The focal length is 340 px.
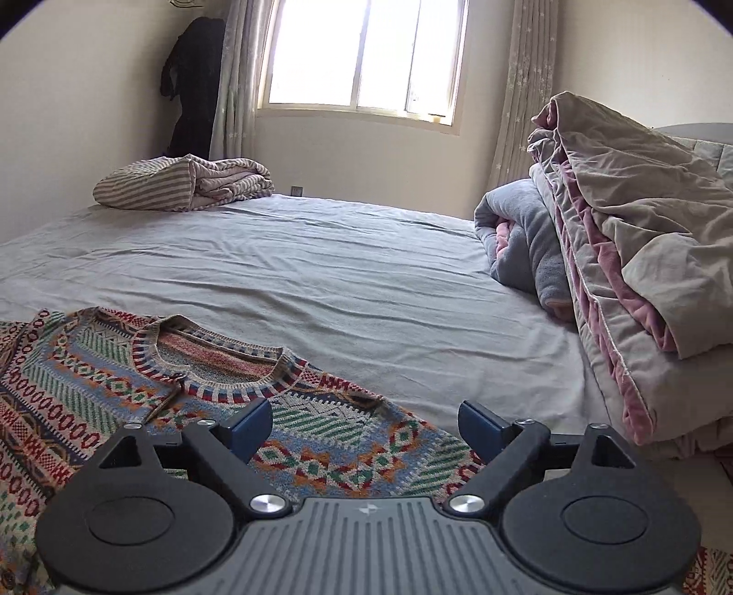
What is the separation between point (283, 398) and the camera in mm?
287

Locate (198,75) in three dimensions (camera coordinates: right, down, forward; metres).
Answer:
(-1.091, -1.567, 1.518)

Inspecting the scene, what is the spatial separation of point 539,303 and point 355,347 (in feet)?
1.30

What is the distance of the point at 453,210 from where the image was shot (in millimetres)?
2156

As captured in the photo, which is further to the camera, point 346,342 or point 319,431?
point 346,342

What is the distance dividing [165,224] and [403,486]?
873mm

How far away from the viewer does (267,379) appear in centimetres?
31.0

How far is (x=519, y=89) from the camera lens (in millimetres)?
1593

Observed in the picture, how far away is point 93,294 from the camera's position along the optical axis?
1.325 ft

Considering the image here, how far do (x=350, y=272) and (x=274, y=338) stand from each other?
24.8 centimetres

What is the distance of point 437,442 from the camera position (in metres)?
0.26

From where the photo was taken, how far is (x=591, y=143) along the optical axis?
46.4 centimetres

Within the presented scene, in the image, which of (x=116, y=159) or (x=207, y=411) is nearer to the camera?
(x=207, y=411)

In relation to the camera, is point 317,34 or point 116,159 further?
point 317,34

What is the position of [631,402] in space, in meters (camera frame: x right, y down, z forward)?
(0.245, 0.075, 0.244)

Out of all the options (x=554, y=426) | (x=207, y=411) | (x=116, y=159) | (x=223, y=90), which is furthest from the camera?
(x=223, y=90)

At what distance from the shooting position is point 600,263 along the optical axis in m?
0.38

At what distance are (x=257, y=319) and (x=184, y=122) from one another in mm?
2095

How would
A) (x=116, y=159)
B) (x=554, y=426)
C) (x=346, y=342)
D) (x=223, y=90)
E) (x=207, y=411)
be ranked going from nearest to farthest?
(x=207, y=411) → (x=554, y=426) → (x=346, y=342) → (x=116, y=159) → (x=223, y=90)

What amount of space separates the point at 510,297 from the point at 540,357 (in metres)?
0.21

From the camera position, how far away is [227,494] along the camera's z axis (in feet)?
0.20

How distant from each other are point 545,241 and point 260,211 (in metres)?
0.78

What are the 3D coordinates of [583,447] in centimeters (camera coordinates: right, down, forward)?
(5.6, 3.3, 7.3)
